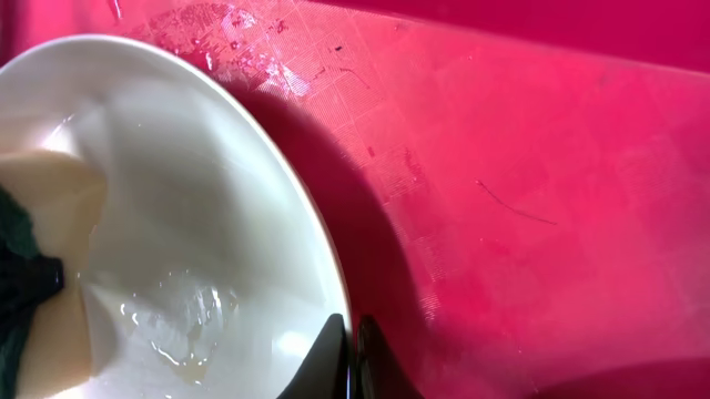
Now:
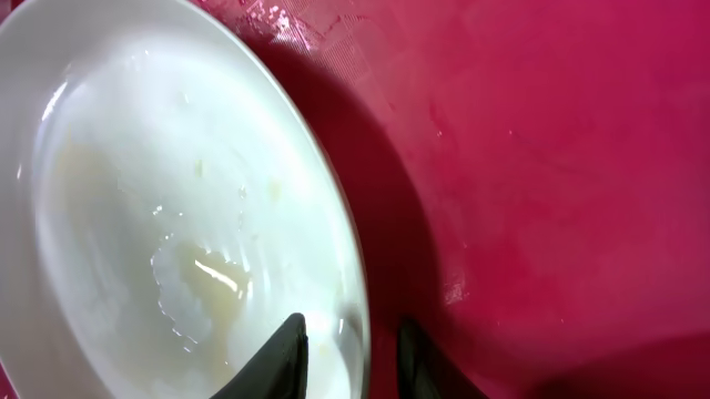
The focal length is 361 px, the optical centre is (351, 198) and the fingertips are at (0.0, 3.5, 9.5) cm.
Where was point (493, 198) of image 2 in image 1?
[462, 238]
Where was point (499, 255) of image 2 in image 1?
[467, 287]
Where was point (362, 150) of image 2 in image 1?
[341, 190]
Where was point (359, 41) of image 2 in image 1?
[342, 91]
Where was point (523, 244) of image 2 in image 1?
[488, 278]
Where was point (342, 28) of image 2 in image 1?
[326, 78]
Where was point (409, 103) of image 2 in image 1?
[387, 150]
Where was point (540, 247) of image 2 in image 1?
[504, 282]
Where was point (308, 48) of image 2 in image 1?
[294, 94]
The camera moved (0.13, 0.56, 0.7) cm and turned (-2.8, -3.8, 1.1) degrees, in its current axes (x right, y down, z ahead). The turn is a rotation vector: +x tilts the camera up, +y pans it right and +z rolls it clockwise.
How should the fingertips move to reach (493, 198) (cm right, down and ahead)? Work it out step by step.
Same point in image 1: (462, 238)
Lens distortion: small
Without the rotation = (462, 238) rotated by (2.8, 3.8, -1.1) degrees = (489, 219)
Shift in y = 219 - 198 = 21 px
Pixels from centre = 219 - 198 = 21 px
Depth = (focal length · move down - pixels from centre · move ahead) / shift = (361 · 0.56 - 21 · 0.7) / 21 = (202.16 - 14.7) / 21 = 187.46 / 21 = 8.9 cm
Right of the camera = (x - centre x) · depth / focal length = (493 - 351) · 8.9 / 361 = 3.5 cm
Down from the camera = (y - centre y) · depth / focal length = (198 - 198) · 8.9 / 361 = 0.0 cm
Offset = (right, down, depth) - fingertips = (3.5, 0.0, 8.9) - (0.0, 3.5, 9.5) = (3.5, -3.5, -0.6) cm
Between the fingers? no
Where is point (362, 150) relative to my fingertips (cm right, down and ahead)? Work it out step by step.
Same point in image 1: (341, 190)
Lens distortion: small
Without the rotation = (341, 190) rotated by (2.8, 3.8, -1.1) degrees = (365, 172)
Shift in y = 172 - 150 = 22 px
Pixels from centre = 172 - 198 = -26 px
Depth = (focal length · move down - pixels from centre · move ahead) / shift = (361 · 0.56 - (-26) · 0.7) / 22 = (202.16 - (-18.2)) / 22 = 220.36 / 22 = 10.0 cm
Right of the camera = (x - centre x) · depth / focal length = (362 - 351) · 10.0 / 361 = 0.3 cm
Down from the camera = (y - centre y) · depth / focal length = (150 - 198) · 10.0 / 361 = -1.3 cm
Offset = (right, down, depth) - fingertips = (0.3, -1.3, 10.0) - (0.0, 3.5, 9.5) = (0.3, -4.8, 0.5) cm
Between the fingers? no
